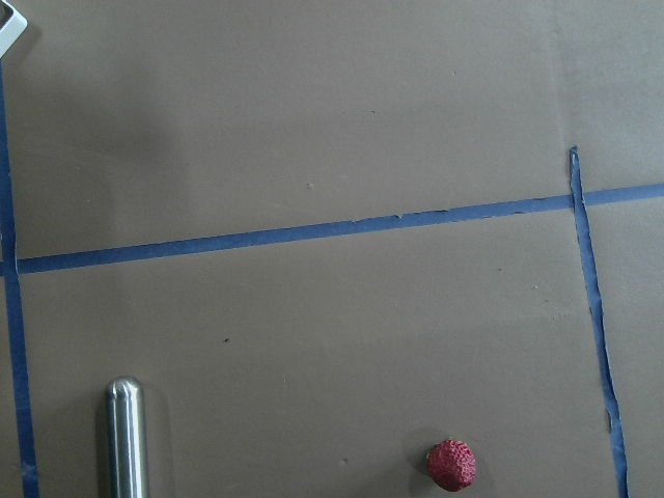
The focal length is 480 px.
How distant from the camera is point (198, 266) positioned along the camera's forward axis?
1.081ft

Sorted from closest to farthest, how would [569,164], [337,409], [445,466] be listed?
[445,466], [337,409], [569,164]

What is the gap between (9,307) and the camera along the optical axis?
31.9 cm

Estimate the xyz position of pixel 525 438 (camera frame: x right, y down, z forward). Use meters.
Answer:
(0.135, 0.130, 0.336)

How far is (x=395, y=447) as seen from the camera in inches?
12.97

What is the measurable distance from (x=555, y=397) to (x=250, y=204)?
9.99 inches

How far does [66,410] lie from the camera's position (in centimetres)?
31.6

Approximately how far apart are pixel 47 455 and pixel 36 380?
5.0cm

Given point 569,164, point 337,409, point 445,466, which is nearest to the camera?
point 445,466

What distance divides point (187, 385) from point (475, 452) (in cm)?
20.2

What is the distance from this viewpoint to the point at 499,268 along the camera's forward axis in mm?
344

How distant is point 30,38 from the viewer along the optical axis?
33.2cm

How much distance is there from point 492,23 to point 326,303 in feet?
0.79

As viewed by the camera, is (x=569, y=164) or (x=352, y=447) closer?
(x=352, y=447)

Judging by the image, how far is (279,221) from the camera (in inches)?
13.21

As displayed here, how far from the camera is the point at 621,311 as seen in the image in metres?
0.35

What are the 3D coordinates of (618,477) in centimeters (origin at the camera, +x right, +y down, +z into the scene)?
(20.2, 16.0, 33.9)

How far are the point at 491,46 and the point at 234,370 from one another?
11.71 inches

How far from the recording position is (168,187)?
0.33 m

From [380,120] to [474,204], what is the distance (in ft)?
0.30

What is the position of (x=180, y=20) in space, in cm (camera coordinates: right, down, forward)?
(-10.8, -16.4, 34.1)
